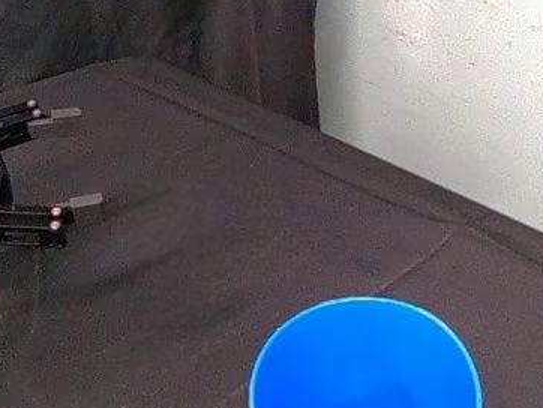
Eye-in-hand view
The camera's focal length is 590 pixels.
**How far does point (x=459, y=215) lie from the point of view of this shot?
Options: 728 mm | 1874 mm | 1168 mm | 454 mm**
454 mm

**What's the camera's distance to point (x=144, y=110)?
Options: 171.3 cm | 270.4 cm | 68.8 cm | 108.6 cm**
68.8 cm

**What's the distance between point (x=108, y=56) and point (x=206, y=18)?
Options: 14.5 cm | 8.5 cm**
14.5 cm

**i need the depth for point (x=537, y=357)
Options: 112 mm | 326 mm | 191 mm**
326 mm

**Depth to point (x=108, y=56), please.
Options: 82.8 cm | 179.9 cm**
82.8 cm

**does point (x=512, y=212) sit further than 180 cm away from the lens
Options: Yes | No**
No

